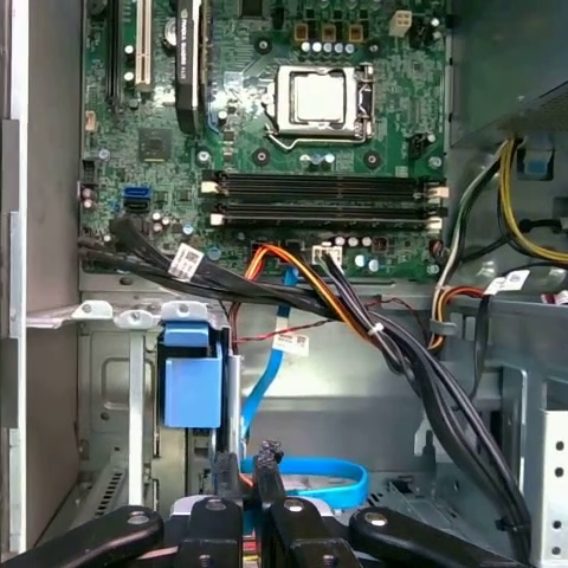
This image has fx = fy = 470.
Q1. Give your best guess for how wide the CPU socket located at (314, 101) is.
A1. 4.6 centimeters.

